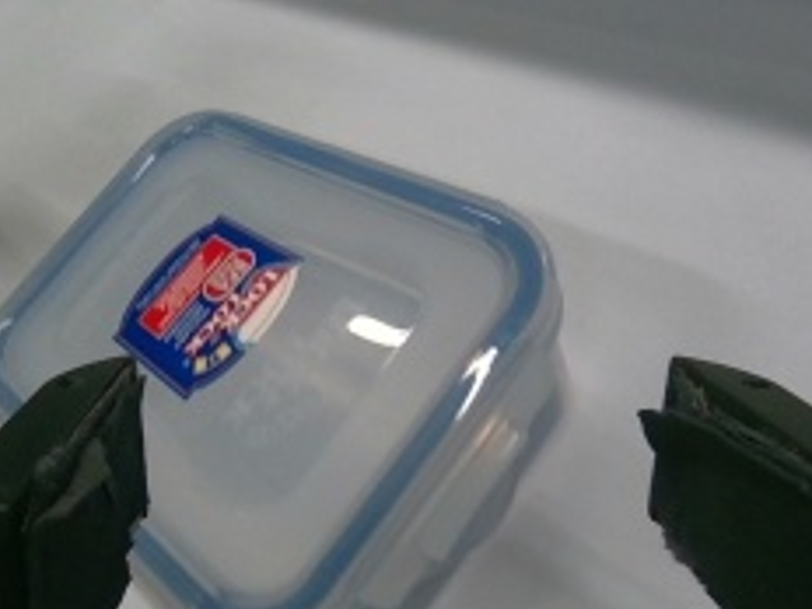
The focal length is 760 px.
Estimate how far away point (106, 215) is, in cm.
19.2
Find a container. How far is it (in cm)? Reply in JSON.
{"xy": [295, 365], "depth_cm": 14.0}
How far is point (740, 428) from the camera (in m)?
0.081
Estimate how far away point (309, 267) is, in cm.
15.1
